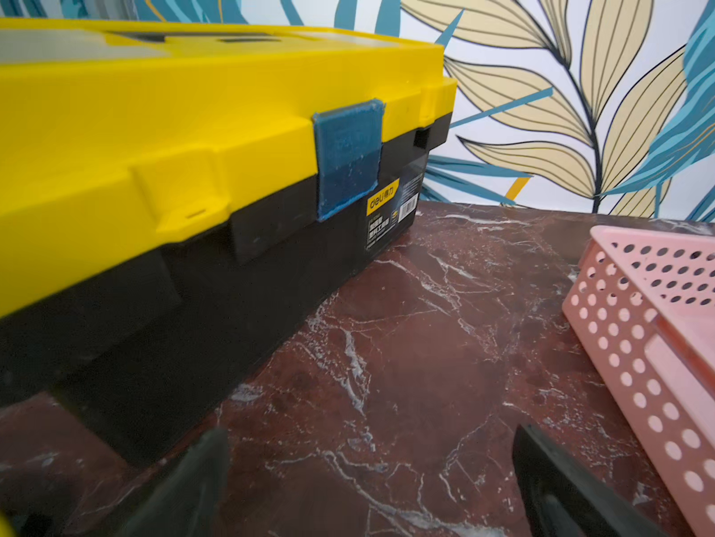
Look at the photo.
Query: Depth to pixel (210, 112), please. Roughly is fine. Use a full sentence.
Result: The scene depth at pixel (210, 112) is 118 millimeters.
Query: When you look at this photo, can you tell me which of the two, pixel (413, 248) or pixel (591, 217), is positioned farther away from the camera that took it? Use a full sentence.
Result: Between pixel (413, 248) and pixel (591, 217), the greater distance from the camera belongs to pixel (591, 217).
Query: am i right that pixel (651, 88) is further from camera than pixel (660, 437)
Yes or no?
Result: yes
